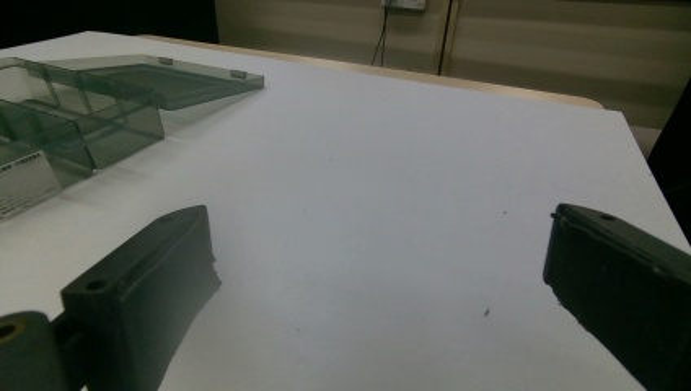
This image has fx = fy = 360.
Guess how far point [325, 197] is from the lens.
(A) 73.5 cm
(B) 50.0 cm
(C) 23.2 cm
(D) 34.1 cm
C

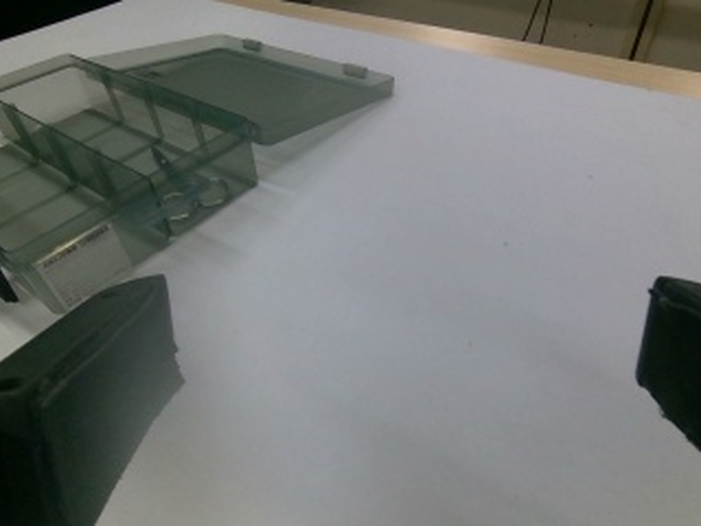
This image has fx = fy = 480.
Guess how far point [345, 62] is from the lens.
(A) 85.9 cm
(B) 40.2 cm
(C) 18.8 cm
B

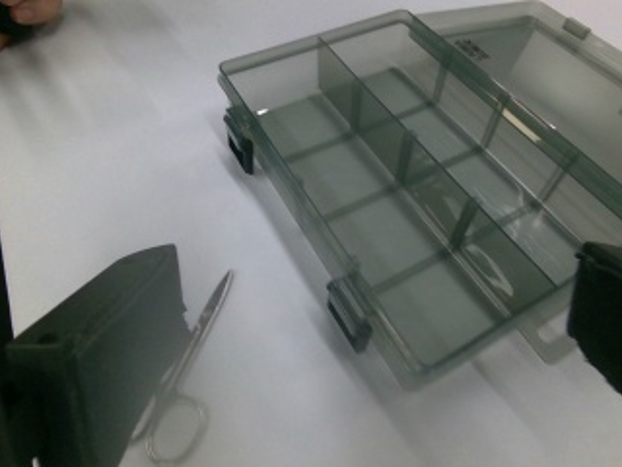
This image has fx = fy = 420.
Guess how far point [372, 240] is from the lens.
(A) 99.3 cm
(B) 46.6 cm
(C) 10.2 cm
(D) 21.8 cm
D

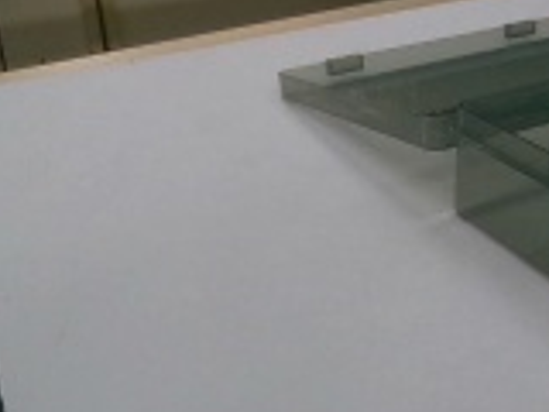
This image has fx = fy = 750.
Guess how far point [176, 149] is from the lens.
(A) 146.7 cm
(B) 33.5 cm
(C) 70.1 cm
B

